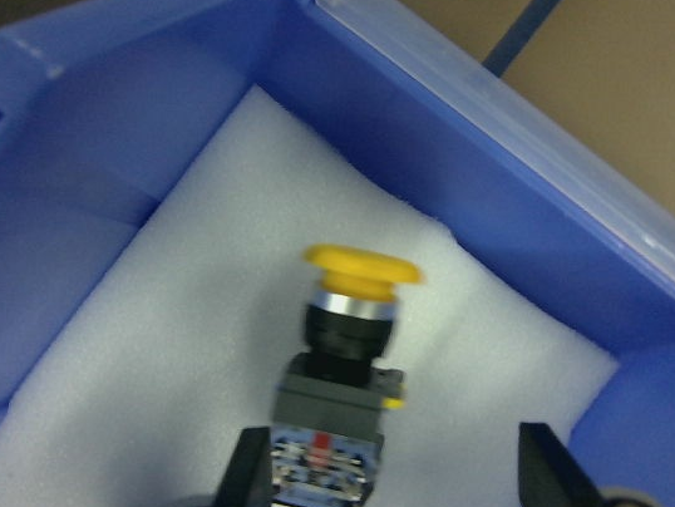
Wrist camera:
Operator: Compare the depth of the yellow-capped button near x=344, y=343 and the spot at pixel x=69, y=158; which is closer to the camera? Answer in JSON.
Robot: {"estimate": "spot at pixel x=69, y=158"}
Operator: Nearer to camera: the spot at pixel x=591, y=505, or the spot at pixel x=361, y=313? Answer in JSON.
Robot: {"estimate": "spot at pixel x=591, y=505"}
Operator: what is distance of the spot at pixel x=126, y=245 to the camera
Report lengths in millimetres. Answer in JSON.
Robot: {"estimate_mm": 201}
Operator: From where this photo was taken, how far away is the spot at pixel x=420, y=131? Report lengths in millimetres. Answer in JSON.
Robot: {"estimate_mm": 185}
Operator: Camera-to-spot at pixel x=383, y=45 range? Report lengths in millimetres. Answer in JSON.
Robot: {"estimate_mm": 173}
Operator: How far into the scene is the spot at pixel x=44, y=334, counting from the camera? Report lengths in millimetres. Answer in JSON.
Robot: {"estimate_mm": 185}
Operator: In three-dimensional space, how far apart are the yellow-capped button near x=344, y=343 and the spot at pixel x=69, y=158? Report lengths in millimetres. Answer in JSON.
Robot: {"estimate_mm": 93}
